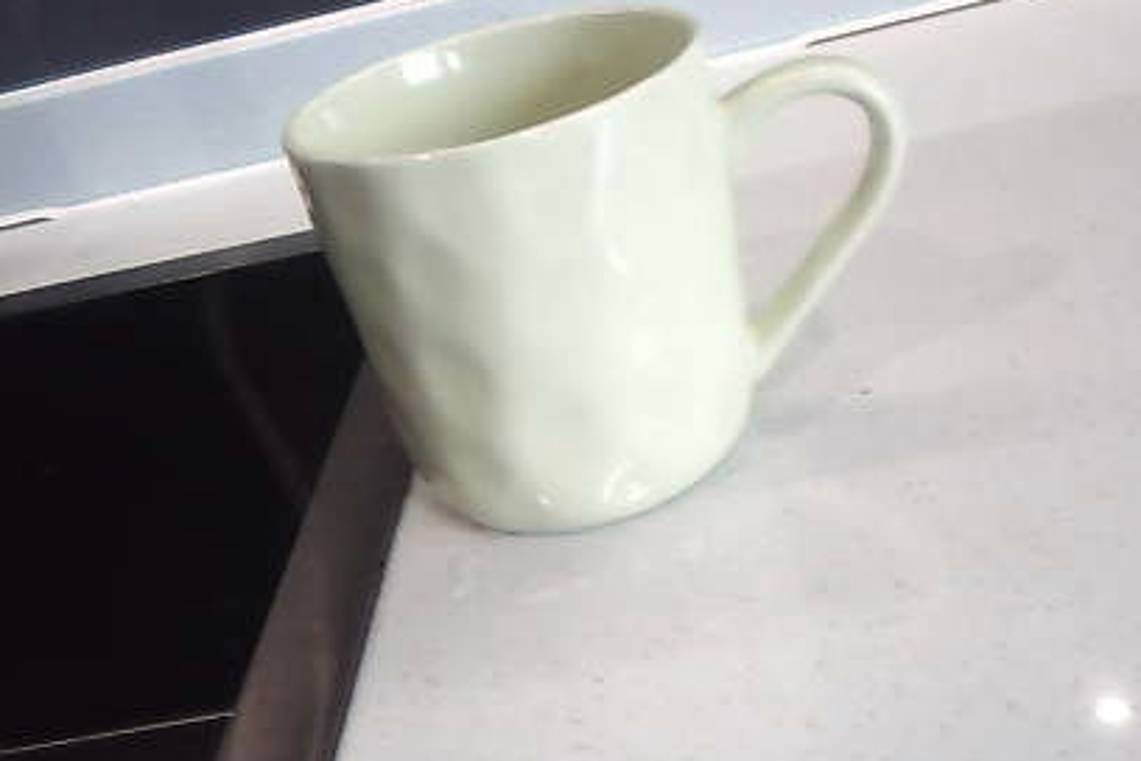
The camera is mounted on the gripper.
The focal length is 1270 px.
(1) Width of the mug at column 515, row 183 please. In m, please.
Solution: Roughly 0.122 meters.
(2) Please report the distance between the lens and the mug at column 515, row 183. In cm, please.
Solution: Its depth is about 23.5 centimeters.
